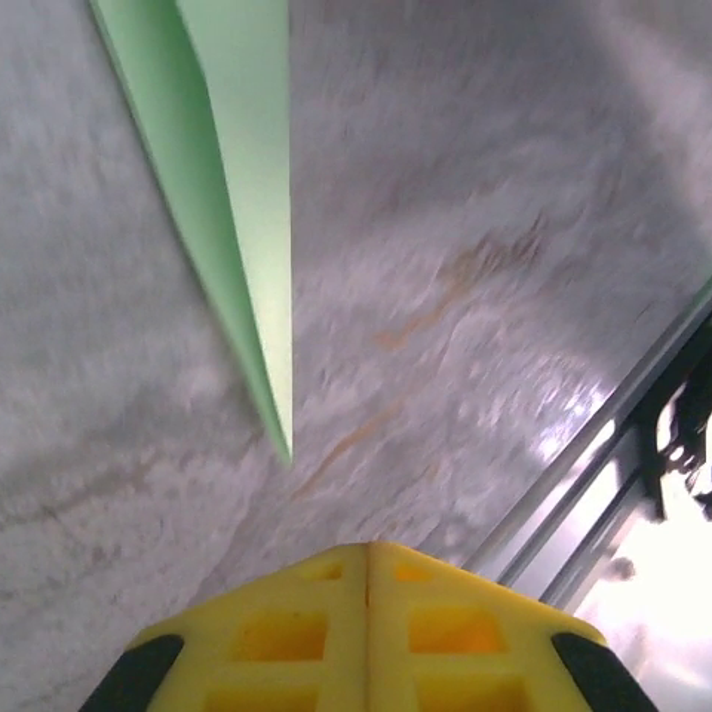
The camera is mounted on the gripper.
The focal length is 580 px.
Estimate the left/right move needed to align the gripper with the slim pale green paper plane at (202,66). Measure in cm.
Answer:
left: 2.9
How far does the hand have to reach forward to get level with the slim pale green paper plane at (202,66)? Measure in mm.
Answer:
46
